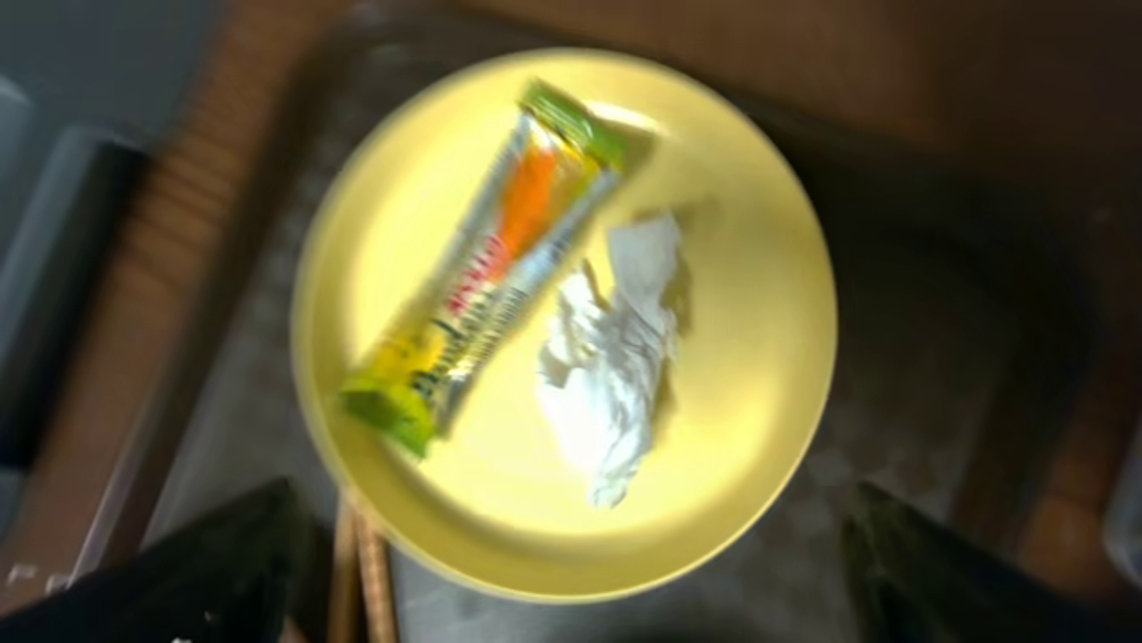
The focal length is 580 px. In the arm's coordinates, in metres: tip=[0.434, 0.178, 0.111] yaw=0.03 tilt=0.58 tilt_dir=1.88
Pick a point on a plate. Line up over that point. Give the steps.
Plate: pixel (482, 508)
Where the gripper would land: (618, 462)
Offset right in the picture ≈ -0.051 m
Offset up in the picture ≈ -0.019 m
Picture right, in the arm's axes = (cos(yaw), sin(yaw)) = (cos(0.03), sin(0.03)) = (1.000, 0.030)
Picture up, in the arm's axes = (-sin(yaw), cos(yaw)) = (-0.030, 1.000)
Move = offset right × picture right + offset up × picture up = -0.051 × (1.000, 0.030) + (-0.019) × (-0.030, 1.000) = (-0.050, -0.021) m
Goal = tip + move = (0.434, 0.178) + (-0.050, -0.021) = (0.384, 0.157) m
Length of the move = √((-0.050)² + (-0.021)²) = 0.054 m
Lined up before moving (within 0.02 m)? 0.054 ≥ 0.02, so no
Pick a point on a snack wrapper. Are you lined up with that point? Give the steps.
Snack wrapper: pixel (561, 163)
Where the gripper would land: (618, 462)
Offset right in the picture ≈ -0.020 m
Offset up in the picture ≈ 0.103 m
Picture right, in the arm's axes = (cos(yaw), sin(yaw)) = (cos(0.03), sin(0.03)) = (1.000, 0.030)
Picture up, in the arm's axes = (-sin(yaw), cos(yaw)) = (-0.030, 1.000)
Move = offset right × picture right + offset up × picture up = -0.020 × (1.000, 0.030) + 0.103 × (-0.030, 1.000) = (-0.023, 0.102) m
Goal = tip + move = (0.434, 0.178) + (-0.023, 0.102) = (0.411, 0.280) m
Length of the move = √((-0.023)² + 0.102²) = 0.105 m
Lined up (within 0.02 m)? 0.105 ≥ 0.02, so no
